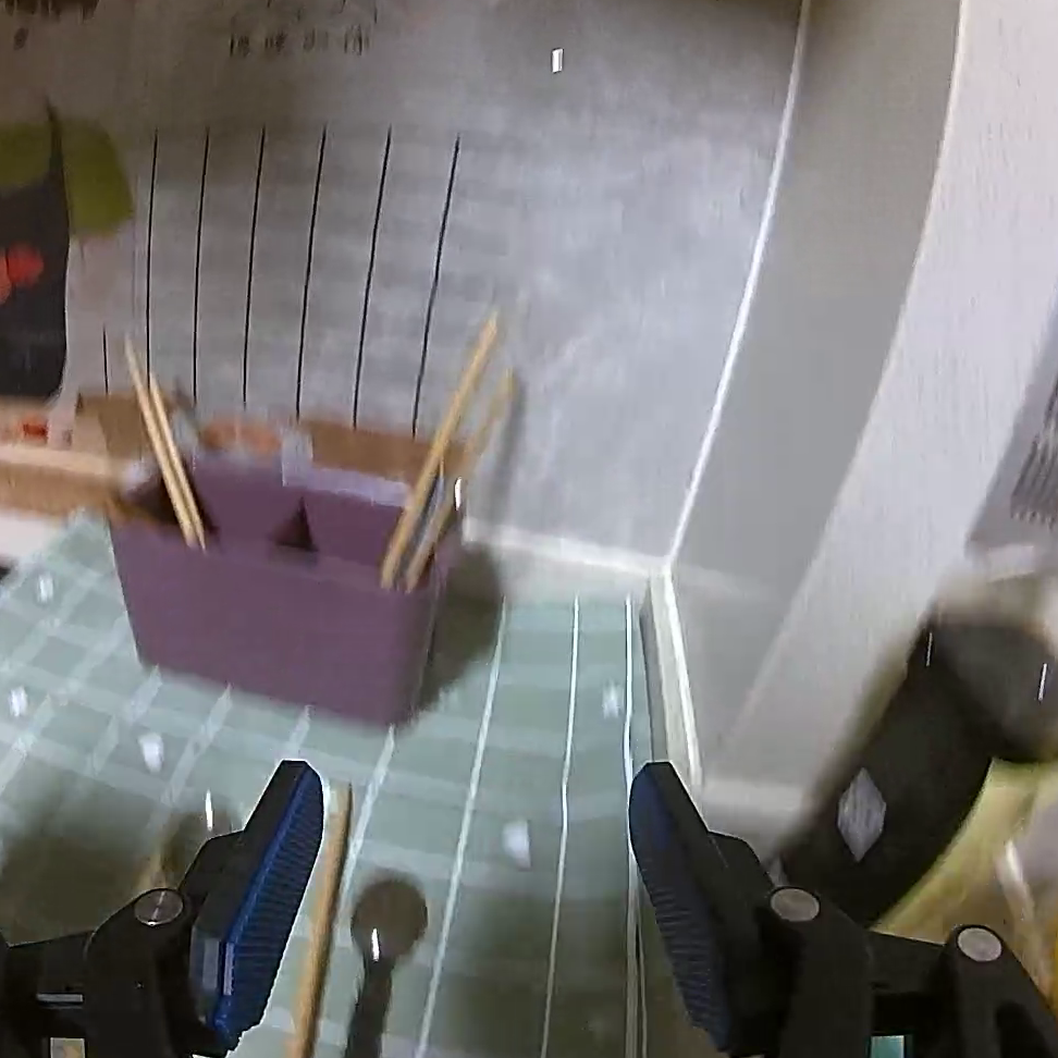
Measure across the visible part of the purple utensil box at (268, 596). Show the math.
Real size ~ 12.2 cm
Edges: (243, 690), (298, 486)
Apparent size = sqrt((298 - 243)**2 + (690 - 486)**2) = 211 px
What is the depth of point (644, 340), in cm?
37.4
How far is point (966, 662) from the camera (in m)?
0.16
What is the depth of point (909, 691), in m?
0.18
